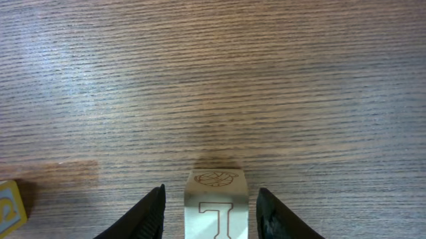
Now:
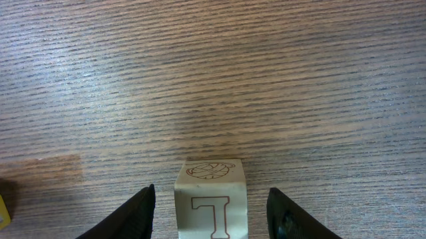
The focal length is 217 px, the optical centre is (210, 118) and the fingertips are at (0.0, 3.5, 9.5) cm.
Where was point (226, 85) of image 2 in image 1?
[236, 105]
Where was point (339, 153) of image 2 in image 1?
[334, 169]
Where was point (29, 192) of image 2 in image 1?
[47, 194]
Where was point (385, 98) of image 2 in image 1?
[375, 123]
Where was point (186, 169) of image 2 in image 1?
[193, 176]
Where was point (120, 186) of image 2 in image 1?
[133, 191]
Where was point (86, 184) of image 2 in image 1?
[101, 188]
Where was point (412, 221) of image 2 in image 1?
[398, 234]
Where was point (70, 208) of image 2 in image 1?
[84, 209]
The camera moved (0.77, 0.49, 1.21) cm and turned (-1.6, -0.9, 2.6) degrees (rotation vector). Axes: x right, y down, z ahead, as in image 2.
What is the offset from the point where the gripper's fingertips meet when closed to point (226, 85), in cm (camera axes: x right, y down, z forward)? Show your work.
In image 1: (236, 105)
Lens distortion: small
With the camera's turn undone = (236, 105) rotated by (1.6, 0.9, -2.6) degrees = (239, 98)
Disparity in x = 239 − 226 = 13 px
Pixels from centre = 239 − 210 = 29 px
Depth = (focal length × move right − pixels from centre × move ahead) / disparity = (217 × 0.77 − 29 × 1.21) / 13 = (167.09 − 35.09) / 13 = 132 / 13 = 10.2 cm
Right of the camera = (x − centre x) × depth / focal length = (226 − 210) × 10.2 / 217 = 0.8 cm
Down from the camera = (y − centre y) × depth / focal length = (85 − 118) × 10.2 / 217 = -1.6 cm
From the fingertips = (right, down, depth) − fingertips = (0.8, -1.6, 10.2) − (0.0, 3.5, 9.5) = (0.8, -5.1, 0.7) cm
Between the fingers? no
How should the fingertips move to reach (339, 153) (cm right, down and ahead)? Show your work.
In image 1: (334, 169)
Lens distortion: small
With the camera's turn undone = (334, 169) rotated by (1.6, 0.9, -2.6) degrees = (340, 157)
Disparity in y = 157 − 153 = 4 px, too small to triangulate
Depth ≈ 11.4 cm
Right of the camera = (x − centre x) × depth / focal length = (339 − 210) × 11.4 / 217 = 6.8 cm
Down from the camera = (y − centre y) × depth / focal length = (153 − 118) × 11.4 / 217 = 1.8 cm
From the fingertips = (right, down, depth) − fingertips = (6.8, 1.8, 11.4) − (0.0, 3.5, 9.5) = (6.8, -1.7, 1.9) cm
Between the fingers? no
